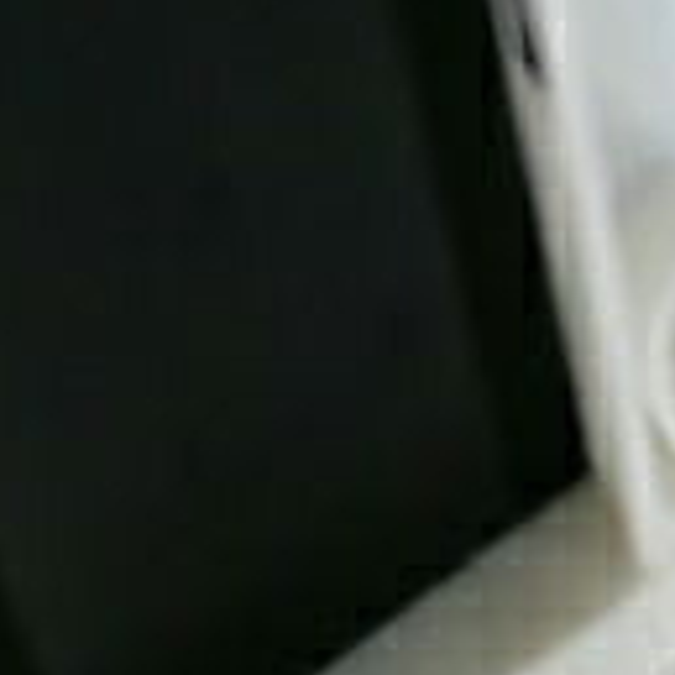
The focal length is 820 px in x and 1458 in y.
How far away from the viewer does the spot at pixel (13, 531) sit?
Answer:
approx. 0.212 m
How far away from the viewer does the spot at pixel (238, 525) sit?
Answer:
approx. 0.222 m
How far away from the viewer does the spot at pixel (243, 201) sit?
Answer:
approx. 0.199 m
How far away from the viewer does the spot at pixel (190, 499) sit?
Answer:
approx. 0.218 m
How far away from the viewer does the spot at pixel (149, 34) sit?
Answer:
approx. 0.185 m
